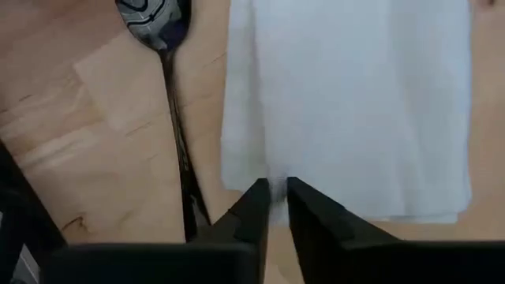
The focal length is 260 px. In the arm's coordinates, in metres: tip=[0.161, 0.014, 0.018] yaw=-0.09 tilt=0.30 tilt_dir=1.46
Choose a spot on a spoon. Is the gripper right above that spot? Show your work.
Spoon: pixel (158, 23)
Going straight down, the gripper lands at: (273, 176)
Error right in the picture ≈ -0.061 m
Error up in the picture ≈ 0.082 m
Picture right, in the arm's axes = (cos(yaw), sin(yaw)) = (cos(-0.09), sin(-0.09)) = (0.996, -0.090)
Picture up, in the arm's axes = (-sin(yaw), cos(yaw)) = (0.090, 0.996)
Move = error right * picture right + error up * picture up = -0.061 * (0.996, -0.090) + 0.082 * (0.090, 0.996) = (-0.053, 0.087) m
New position = tip + move = (0.161, 0.014) + (-0.053, 0.087) = (0.108, 0.101) m
Distance to move = sqrt((-0.053)^2 + 0.087^2) = 0.102 m
Lined up (within 0.02 m)? 0.102 >= 0.02, so no
